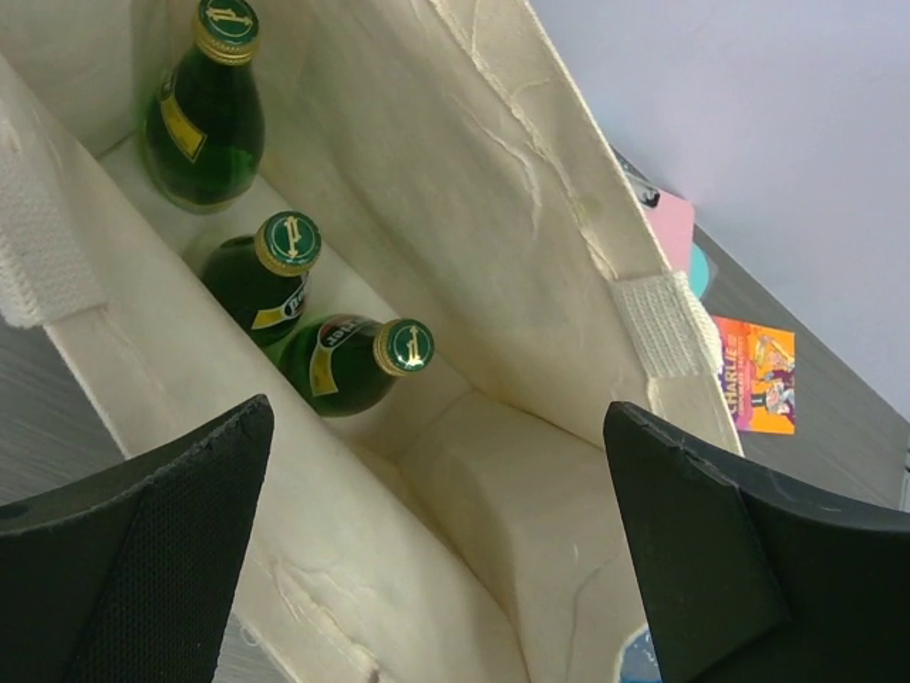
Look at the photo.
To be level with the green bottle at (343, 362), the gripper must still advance 0.108 meters.
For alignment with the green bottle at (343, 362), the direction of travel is left.
